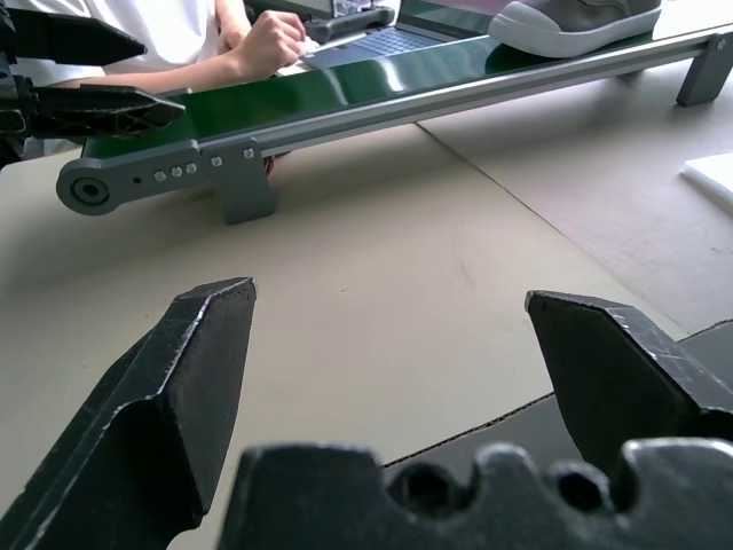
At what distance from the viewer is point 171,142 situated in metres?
0.288

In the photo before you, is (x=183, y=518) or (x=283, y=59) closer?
(x=183, y=518)

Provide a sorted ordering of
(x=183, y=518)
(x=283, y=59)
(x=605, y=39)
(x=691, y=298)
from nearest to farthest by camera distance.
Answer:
(x=183, y=518)
(x=691, y=298)
(x=605, y=39)
(x=283, y=59)

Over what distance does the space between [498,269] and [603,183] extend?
13.5 centimetres

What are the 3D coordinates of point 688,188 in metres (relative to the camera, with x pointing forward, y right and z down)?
(0.329, 0.241, -0.063)

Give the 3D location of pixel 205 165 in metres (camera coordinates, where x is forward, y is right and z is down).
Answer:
(0.284, -0.097, -0.068)

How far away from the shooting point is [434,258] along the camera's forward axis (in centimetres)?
29.9

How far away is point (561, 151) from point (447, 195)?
0.117 m

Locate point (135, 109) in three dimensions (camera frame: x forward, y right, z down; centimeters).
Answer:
(27.9, -14.0, -10.2)

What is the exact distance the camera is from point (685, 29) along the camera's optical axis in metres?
0.355

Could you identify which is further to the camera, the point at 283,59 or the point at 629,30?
the point at 283,59

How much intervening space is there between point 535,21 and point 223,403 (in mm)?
371

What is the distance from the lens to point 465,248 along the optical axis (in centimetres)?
30.5

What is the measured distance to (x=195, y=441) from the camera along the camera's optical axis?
0.211 ft

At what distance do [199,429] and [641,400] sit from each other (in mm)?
65

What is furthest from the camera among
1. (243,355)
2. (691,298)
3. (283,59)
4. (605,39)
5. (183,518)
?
(283,59)

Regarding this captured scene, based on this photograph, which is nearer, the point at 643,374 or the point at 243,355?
the point at 643,374

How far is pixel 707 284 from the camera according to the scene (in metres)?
0.256

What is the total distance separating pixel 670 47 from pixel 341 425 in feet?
1.212

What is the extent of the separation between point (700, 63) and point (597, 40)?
0.328ft

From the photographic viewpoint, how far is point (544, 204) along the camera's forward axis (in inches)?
13.10

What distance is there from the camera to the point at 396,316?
0.854 ft

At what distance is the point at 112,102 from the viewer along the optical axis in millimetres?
271
